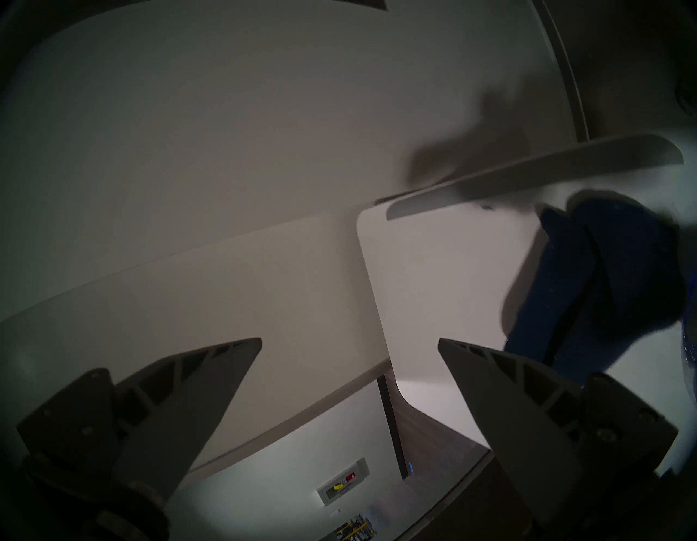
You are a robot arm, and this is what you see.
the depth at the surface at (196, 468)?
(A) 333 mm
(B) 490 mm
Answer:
(B) 490 mm
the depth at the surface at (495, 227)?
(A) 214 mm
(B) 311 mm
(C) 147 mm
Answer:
(B) 311 mm
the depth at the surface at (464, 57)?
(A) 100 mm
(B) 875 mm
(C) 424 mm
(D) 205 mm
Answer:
(C) 424 mm
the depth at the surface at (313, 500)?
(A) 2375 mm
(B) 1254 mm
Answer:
(A) 2375 mm
